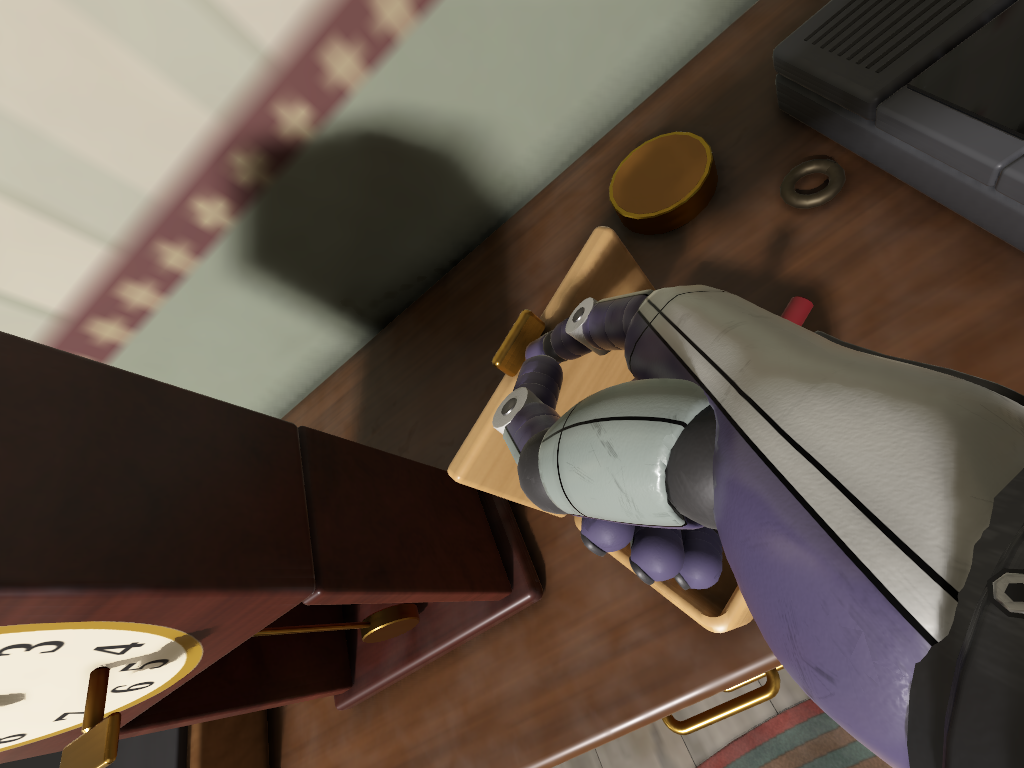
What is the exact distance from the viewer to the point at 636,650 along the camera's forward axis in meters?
0.307

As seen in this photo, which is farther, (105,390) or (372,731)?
(372,731)

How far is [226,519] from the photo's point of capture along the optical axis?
199mm

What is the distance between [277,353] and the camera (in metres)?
0.577

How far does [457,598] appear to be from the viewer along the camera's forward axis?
303 millimetres

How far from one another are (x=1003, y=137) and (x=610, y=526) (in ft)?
1.050

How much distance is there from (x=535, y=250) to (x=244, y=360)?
376 mm

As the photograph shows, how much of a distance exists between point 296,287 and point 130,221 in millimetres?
149

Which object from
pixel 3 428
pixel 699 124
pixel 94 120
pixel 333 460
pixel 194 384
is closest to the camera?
pixel 3 428

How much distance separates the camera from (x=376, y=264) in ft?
1.748

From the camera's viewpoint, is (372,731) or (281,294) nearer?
(372,731)

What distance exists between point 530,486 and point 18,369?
19.5 cm

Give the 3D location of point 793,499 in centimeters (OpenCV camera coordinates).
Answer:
(3.5, 1.4, 5.7)

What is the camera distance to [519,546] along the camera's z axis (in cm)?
36.3

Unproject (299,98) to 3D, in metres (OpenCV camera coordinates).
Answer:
(-0.177, -0.238, 0.388)

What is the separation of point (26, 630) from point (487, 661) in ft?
0.935

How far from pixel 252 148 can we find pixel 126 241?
147 mm

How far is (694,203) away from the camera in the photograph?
0.386m

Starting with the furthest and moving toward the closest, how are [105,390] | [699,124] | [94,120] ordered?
[699,124]
[94,120]
[105,390]

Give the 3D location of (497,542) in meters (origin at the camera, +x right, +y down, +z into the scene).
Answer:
(-0.011, 0.125, 0.369)

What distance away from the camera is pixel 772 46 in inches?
16.45

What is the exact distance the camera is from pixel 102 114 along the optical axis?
35.2cm

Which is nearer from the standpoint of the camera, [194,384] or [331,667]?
[331,667]
